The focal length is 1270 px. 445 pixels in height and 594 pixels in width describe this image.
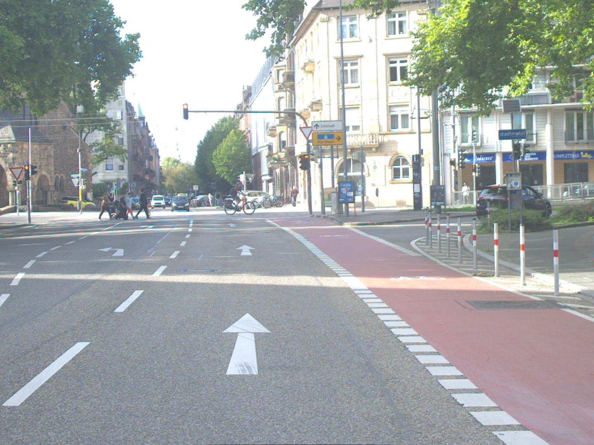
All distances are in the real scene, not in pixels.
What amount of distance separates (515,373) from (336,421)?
8.40 ft

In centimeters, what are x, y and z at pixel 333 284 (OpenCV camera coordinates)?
(57, 95, 1970)

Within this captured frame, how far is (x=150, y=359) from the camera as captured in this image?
11.1 metres

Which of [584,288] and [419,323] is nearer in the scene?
[419,323]

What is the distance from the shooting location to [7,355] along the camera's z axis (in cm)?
1137

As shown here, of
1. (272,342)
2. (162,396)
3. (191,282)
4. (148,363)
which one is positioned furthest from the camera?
(191,282)

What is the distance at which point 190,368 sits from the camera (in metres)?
10.6

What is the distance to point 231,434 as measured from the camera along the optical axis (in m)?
7.74

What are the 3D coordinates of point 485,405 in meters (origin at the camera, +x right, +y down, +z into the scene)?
(1.31, 1.27, 8.89)

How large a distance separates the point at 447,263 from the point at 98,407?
1733 centimetres

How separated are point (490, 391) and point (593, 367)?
5.51ft

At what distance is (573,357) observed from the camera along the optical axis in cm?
1121

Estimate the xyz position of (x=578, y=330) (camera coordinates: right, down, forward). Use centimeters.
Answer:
(296, 113, 1337)

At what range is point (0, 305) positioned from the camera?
53.2 feet

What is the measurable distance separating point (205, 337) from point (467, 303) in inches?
188

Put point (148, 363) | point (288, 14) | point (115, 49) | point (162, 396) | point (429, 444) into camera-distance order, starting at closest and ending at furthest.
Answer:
point (429, 444), point (162, 396), point (148, 363), point (288, 14), point (115, 49)

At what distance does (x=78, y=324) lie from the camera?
1391cm

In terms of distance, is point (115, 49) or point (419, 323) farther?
point (115, 49)

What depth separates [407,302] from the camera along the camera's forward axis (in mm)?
16597

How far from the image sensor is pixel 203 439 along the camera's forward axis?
7654 mm

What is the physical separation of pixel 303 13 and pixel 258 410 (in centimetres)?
1955

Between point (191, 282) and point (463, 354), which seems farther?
point (191, 282)

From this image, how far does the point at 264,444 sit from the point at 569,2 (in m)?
26.1
